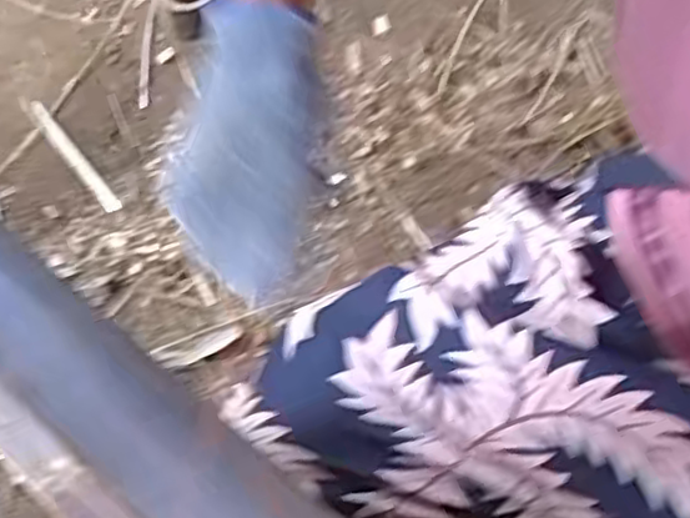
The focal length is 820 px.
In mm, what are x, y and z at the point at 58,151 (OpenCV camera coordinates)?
(-331, -124, 918)

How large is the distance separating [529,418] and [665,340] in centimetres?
9.6

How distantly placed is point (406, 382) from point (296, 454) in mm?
86

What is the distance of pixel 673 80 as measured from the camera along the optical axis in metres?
0.355

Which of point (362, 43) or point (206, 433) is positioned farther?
point (362, 43)

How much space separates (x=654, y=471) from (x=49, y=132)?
734 millimetres

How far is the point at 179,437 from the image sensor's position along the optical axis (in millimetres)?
433

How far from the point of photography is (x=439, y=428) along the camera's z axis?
0.523 meters

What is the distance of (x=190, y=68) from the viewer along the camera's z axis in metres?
0.973

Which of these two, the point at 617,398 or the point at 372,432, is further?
the point at 372,432

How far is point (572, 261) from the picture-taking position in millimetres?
521

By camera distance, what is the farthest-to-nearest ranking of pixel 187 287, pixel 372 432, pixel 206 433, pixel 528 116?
1. pixel 528 116
2. pixel 187 287
3. pixel 372 432
4. pixel 206 433

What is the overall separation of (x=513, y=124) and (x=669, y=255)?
0.431 metres

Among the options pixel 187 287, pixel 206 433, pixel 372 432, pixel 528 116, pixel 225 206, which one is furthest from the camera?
pixel 528 116

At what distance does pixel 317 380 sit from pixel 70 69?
1.977 ft

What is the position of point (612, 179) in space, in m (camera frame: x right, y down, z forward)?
(0.180, -0.054, 0.580)

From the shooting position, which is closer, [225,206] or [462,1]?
[225,206]

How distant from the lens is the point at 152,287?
85.1cm

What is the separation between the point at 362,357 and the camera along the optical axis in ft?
1.789

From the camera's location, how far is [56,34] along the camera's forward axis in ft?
3.229

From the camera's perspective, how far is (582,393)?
484 mm

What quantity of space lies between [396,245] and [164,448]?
0.479m

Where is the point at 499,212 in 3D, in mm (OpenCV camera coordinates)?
(103, -31, 567)
